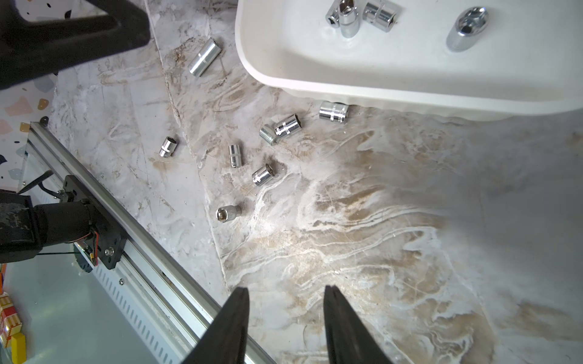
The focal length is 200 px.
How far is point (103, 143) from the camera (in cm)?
36.2
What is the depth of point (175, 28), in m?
0.29
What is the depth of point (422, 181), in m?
0.18
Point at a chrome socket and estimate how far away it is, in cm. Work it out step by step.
Pixel: (209, 52)
Edge pixels: (191, 73), (216, 43)
Span in the image = sqrt((216 - 191)**2 + (73 - 43)**2) = 39 px
Actual span ~ 4.7 cm
Distance from the camera = focal length * actual span / span in the image = 200 * 4.7 / 39 = 24.1 cm
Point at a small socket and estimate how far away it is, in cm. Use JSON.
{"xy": [168, 146], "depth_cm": 28.1}
